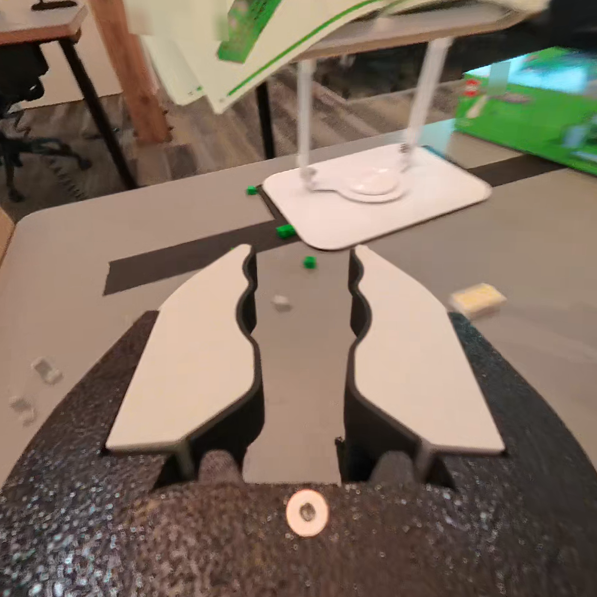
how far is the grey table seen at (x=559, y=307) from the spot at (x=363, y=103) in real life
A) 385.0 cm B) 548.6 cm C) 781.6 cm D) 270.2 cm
D
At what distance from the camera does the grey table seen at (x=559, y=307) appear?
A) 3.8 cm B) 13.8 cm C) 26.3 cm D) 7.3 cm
C
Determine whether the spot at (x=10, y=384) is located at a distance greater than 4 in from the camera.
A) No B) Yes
B
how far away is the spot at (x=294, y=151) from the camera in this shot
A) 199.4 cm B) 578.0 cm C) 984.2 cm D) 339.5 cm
A
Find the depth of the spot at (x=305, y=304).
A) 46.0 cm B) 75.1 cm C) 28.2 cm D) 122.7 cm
C
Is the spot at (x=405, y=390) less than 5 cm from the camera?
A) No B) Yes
A
